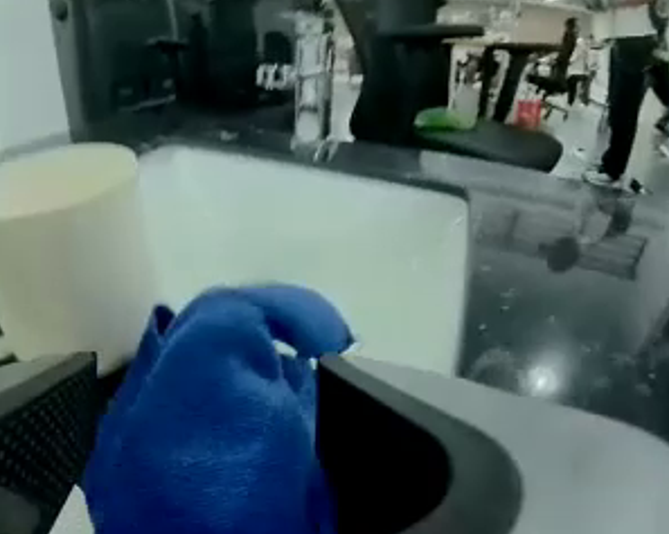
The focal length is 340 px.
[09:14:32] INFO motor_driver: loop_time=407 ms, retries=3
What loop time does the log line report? 407 ms
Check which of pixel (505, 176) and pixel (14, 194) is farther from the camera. I'd go with pixel (505, 176).
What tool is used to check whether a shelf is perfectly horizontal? A spirit level
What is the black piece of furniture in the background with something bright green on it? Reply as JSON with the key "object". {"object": "chair"}
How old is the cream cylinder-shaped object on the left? Can't tell from a photo.
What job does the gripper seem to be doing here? It seems to be picking up or moving a blue cloth near a white tray-like object.
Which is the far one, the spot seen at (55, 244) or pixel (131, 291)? Pixel (131, 291) sits farther back.
